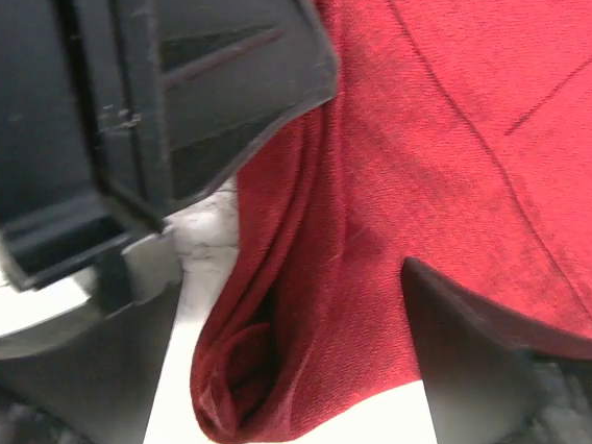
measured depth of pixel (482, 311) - 9 cm.
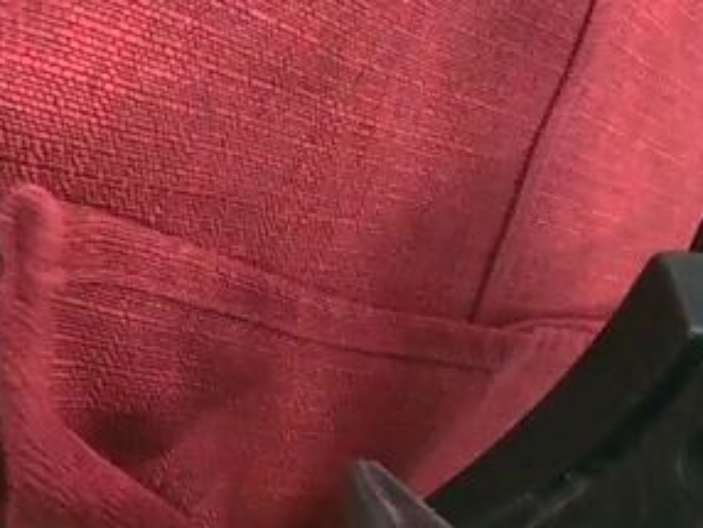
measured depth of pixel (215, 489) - 17 cm.
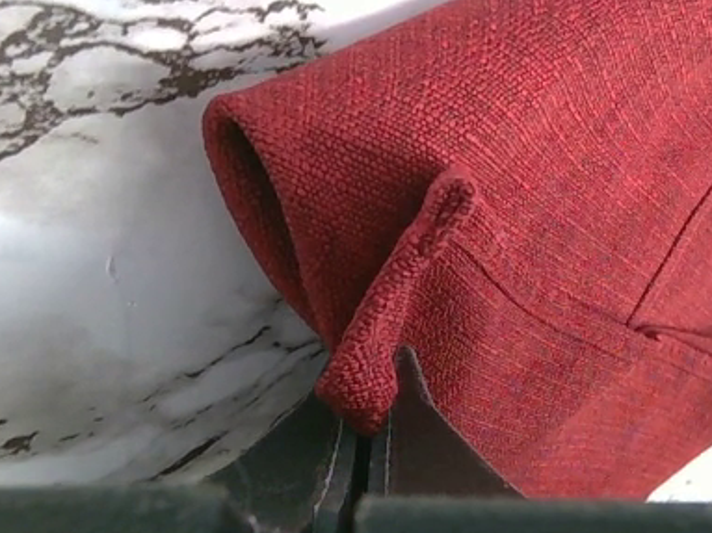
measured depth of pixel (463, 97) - 12 cm.
